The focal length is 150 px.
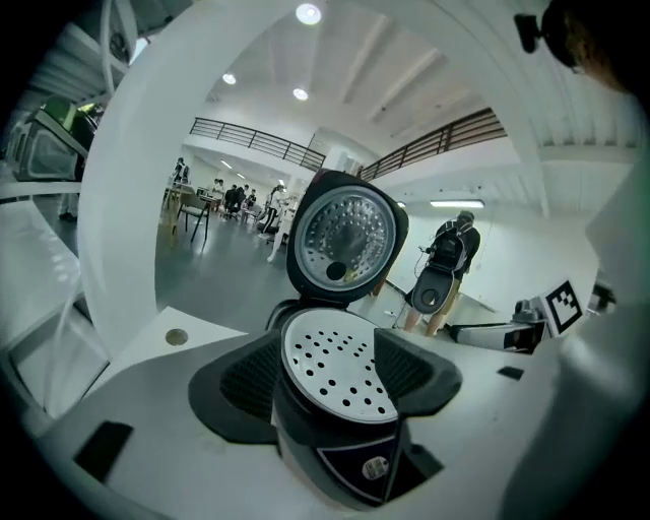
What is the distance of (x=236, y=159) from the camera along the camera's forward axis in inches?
175.13

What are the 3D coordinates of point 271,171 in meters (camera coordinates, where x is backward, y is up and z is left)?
(-4.989, 3.181, 2.086)

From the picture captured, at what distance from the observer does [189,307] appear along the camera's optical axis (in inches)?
38.94

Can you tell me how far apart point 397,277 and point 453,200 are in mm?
2307

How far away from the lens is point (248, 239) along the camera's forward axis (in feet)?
10.574

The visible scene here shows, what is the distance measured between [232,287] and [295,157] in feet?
17.458

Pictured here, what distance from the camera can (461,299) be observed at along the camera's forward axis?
2.134m

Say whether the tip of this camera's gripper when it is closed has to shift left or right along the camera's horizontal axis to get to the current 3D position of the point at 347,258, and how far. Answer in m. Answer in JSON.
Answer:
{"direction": "right", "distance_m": 0.035}

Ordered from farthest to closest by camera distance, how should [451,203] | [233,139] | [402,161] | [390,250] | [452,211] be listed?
[233,139]
[402,161]
[452,211]
[451,203]
[390,250]

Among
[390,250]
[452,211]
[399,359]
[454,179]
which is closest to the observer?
[399,359]

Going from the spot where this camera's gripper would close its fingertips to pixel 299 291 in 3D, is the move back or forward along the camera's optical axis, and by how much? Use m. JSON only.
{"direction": "forward", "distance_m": 0.203}

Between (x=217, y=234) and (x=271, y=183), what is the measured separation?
341.0 cm

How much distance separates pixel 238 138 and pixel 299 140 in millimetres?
2243

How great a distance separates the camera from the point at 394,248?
1.152 feet

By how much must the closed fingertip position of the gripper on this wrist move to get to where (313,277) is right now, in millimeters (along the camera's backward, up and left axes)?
(-213, 11, 41)

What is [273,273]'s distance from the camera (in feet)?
7.171

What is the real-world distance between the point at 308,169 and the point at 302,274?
5993 millimetres

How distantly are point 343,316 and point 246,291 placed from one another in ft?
5.063

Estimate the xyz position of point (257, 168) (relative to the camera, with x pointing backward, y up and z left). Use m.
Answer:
(-4.815, 3.268, 2.587)

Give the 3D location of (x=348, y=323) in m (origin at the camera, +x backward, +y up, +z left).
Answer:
(-0.328, -0.149, -0.046)

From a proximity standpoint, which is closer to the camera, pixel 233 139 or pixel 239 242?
pixel 239 242

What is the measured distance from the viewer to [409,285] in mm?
3472

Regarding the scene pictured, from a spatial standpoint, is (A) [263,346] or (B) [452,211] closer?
(A) [263,346]

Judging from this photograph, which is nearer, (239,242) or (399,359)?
(399,359)

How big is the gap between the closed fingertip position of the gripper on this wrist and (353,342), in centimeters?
23.3

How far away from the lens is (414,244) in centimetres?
360.7

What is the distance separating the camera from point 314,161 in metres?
5.211
